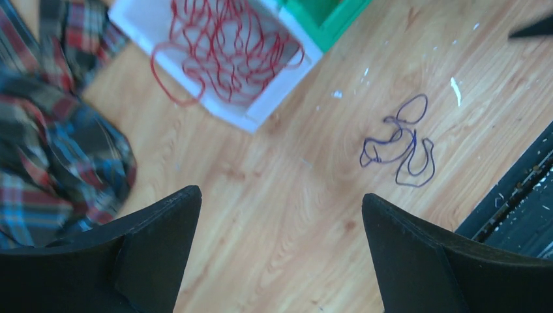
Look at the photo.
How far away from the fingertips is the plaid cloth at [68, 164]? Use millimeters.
The gap between the jaw tips and the plaid cloth at [68, 164] is about 349 millimetres.
